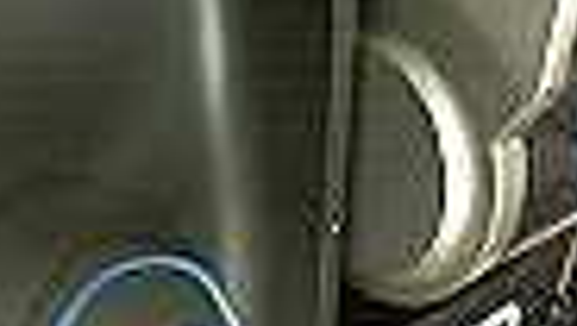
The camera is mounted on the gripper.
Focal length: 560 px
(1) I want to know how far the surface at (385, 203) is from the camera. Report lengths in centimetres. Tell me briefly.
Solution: It's about 22 centimeters away.
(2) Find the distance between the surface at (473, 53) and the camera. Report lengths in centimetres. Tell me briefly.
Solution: Looks like 19 centimeters.
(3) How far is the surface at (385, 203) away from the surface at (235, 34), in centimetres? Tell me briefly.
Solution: I'd say 9 centimeters.
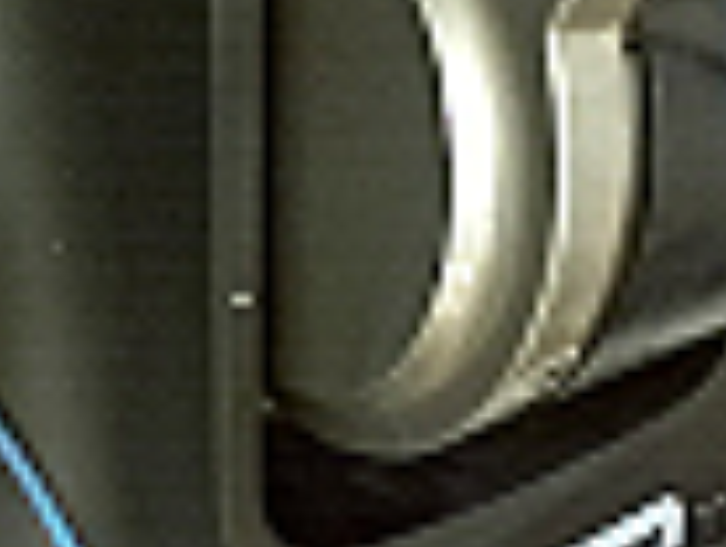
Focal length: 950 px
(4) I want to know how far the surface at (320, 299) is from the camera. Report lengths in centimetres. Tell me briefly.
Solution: It's about 18 centimeters away.
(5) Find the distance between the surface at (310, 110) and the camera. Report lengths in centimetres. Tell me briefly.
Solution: Looks like 17 centimeters.
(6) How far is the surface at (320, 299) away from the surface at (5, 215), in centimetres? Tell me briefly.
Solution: I'd say 6 centimeters.
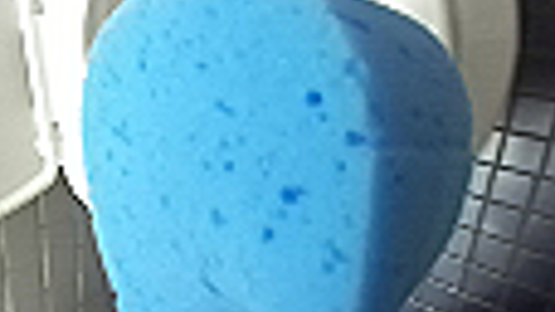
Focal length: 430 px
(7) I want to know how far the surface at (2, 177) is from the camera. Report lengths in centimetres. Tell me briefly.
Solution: It's about 49 centimeters away.
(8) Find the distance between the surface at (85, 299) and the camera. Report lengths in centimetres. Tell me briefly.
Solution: Looks like 96 centimeters.
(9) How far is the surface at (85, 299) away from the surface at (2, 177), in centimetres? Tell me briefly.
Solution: I'd say 58 centimeters.
